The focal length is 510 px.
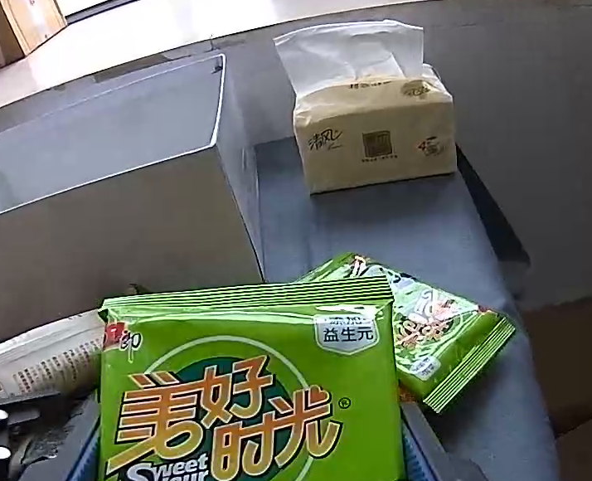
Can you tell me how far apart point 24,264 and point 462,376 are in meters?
0.31

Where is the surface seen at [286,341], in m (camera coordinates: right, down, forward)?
(-0.002, 0.022, 0.108)

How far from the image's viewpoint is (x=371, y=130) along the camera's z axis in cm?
41.7

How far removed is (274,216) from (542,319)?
507 mm

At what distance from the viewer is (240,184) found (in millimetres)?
370

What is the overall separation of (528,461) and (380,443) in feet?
0.61

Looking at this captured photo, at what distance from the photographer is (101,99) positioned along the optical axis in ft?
1.57

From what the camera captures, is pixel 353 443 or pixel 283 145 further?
pixel 283 145

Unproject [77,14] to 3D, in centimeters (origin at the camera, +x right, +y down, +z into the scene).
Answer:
(-47.7, -52.1, 99.5)

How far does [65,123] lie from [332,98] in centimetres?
27.8

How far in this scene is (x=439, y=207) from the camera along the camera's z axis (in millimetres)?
411

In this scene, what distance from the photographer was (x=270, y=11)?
548 mm

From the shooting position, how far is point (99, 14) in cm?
96.1

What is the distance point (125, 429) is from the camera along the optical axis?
97 mm

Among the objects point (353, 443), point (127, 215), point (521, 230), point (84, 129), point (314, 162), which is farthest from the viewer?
point (521, 230)

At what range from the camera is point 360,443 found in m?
0.10

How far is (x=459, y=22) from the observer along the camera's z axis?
1.575 feet

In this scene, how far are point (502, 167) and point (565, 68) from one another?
146 mm

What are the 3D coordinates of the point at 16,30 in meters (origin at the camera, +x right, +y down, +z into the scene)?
(-0.507, -0.406, 0.792)

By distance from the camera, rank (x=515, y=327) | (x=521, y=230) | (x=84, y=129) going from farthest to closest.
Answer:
1. (x=521, y=230)
2. (x=84, y=129)
3. (x=515, y=327)

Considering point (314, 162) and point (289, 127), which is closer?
point (314, 162)

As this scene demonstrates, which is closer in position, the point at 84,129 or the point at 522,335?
the point at 522,335

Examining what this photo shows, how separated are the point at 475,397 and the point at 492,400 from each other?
1.0 cm
